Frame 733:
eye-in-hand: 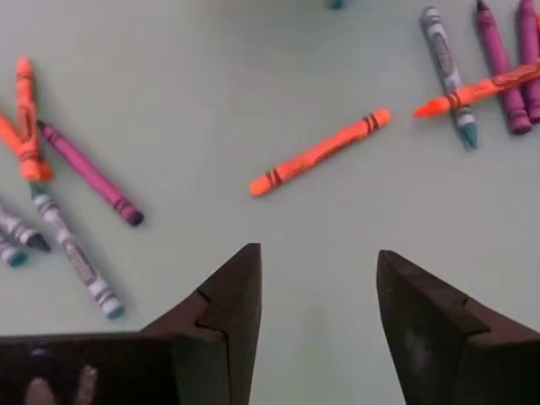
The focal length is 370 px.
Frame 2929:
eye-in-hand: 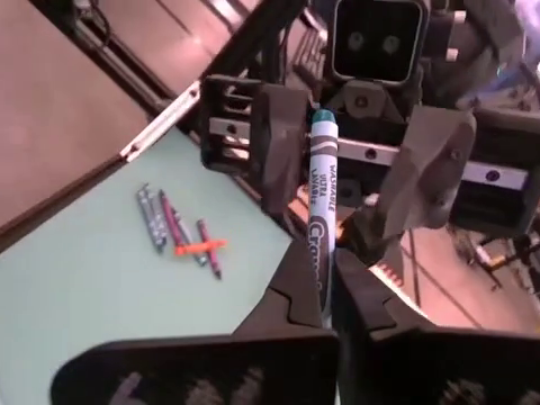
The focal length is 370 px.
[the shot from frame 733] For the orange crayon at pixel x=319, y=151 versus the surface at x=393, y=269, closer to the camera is the surface at x=393, y=269.
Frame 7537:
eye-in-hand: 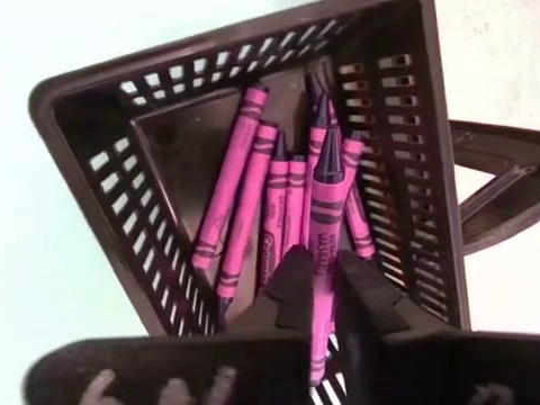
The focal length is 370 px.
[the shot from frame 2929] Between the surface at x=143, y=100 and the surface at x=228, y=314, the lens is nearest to the surface at x=228, y=314.
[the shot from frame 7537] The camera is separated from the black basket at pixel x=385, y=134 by 14.4 centimeters.
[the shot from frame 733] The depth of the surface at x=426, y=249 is 17.9 centimeters.
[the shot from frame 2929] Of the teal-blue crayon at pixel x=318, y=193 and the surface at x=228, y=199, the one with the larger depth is the surface at x=228, y=199.
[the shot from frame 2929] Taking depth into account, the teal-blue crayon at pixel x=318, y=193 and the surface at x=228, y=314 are 40.7 centimeters apart.
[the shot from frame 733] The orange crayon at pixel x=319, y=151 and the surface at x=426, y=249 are 7.4 centimeters apart.
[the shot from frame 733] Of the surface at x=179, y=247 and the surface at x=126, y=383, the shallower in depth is the surface at x=126, y=383.
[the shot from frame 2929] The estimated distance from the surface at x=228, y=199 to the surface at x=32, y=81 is 141.7 centimeters.
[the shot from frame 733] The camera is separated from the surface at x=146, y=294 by 18.7 centimeters.
